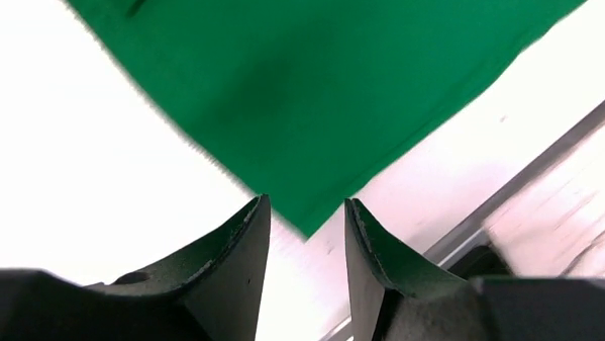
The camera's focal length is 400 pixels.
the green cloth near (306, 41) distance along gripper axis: 9.8 centimetres.
